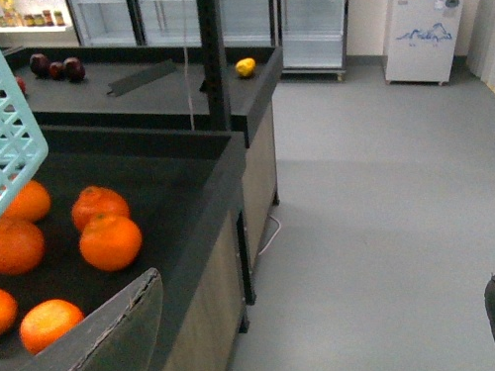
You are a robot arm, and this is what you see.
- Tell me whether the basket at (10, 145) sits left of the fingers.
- Yes
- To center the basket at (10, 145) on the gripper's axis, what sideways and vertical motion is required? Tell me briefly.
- Go 0.287 m to the left and 0.079 m down.
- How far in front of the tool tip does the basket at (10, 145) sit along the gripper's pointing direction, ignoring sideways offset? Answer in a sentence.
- The forward offset of the basket at (10, 145) from the gripper's fingertips along the approach axis is 0.283 m.
